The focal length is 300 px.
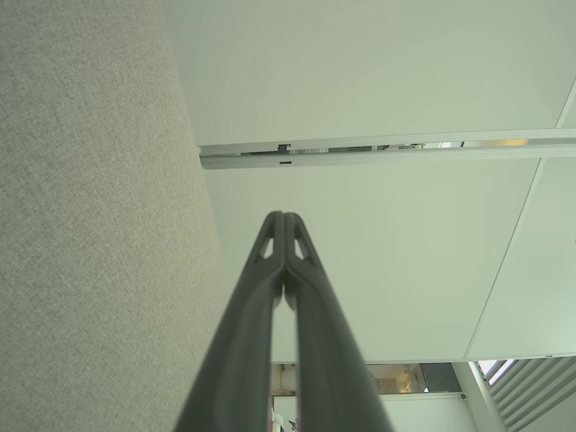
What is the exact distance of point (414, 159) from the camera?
843 millimetres

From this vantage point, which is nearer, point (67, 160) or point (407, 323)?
point (67, 160)

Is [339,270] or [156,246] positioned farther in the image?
[339,270]

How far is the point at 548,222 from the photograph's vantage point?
0.956 m

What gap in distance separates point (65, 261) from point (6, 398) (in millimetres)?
77

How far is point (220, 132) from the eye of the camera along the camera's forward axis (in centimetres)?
80.2

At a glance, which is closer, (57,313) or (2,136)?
(2,136)

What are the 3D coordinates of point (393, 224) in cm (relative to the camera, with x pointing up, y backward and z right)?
(-2.7, -96.9, 34.4)

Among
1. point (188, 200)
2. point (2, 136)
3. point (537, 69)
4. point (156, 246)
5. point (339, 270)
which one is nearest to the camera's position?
point (2, 136)

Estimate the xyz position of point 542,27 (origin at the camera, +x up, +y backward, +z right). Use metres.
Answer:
(0.429, -0.646, 0.582)

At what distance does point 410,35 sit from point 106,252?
758 millimetres

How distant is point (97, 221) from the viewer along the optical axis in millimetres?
204

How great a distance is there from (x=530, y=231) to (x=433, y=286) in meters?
0.360

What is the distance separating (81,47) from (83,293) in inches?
6.64

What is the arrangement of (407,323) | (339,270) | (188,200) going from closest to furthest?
(188,200) → (339,270) → (407,323)

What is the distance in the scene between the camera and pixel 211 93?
73.9 centimetres

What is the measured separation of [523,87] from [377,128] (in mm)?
362

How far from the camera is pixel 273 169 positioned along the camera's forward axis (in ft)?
2.850

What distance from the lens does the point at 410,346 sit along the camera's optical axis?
52.44 inches

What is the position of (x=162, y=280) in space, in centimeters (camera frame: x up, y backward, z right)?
(-6.7, -29.9, -13.0)

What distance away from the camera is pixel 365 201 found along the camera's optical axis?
925mm

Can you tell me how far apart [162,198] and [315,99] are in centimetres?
56.6

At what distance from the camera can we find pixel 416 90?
28.88 inches
